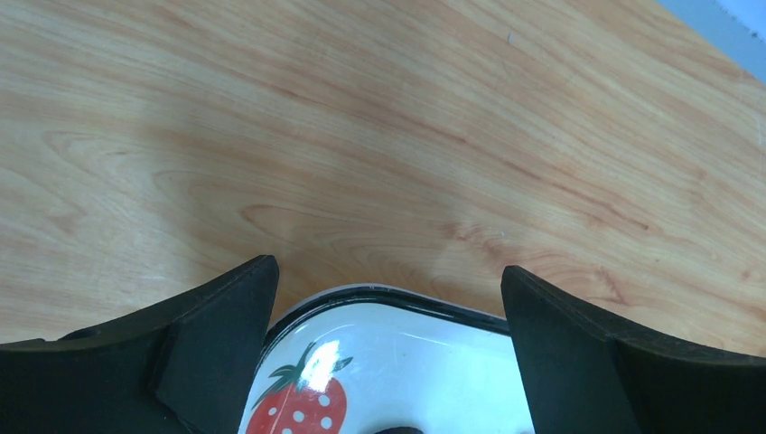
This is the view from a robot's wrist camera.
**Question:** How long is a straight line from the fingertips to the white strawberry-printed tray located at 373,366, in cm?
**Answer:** roughly 5.4 centimetres

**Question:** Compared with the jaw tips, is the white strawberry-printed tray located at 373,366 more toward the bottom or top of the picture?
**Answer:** bottom

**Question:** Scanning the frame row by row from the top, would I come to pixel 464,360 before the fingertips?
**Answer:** no

